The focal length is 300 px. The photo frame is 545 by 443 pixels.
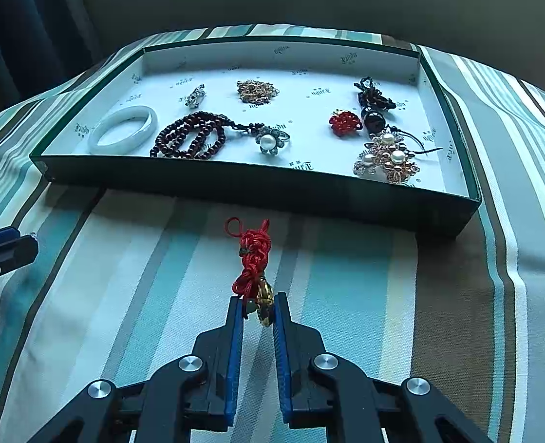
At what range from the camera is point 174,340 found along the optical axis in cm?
13.5

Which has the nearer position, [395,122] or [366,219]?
[366,219]

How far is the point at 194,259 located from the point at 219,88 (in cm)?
19.4

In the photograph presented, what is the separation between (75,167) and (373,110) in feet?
0.763

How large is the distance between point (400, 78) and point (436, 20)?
1.620 feet

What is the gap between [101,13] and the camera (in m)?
0.646

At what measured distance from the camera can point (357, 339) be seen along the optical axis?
0.131m

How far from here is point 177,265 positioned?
0.528 feet

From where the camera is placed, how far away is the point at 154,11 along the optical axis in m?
0.648

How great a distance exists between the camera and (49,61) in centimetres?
57.5

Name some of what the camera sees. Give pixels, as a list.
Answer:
- red knotted cord charm (253, 254)
- pearl flower ring (271, 142)

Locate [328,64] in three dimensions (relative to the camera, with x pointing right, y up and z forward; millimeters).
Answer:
(63, 170, 287)

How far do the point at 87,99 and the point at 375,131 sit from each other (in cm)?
27.8

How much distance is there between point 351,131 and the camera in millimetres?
220

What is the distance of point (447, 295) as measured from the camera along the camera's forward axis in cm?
13.7

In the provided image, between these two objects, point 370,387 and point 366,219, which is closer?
point 370,387

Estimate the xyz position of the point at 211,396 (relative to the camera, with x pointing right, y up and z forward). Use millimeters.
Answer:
(-15, -44, 64)

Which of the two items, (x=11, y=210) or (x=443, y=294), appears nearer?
(x=443, y=294)
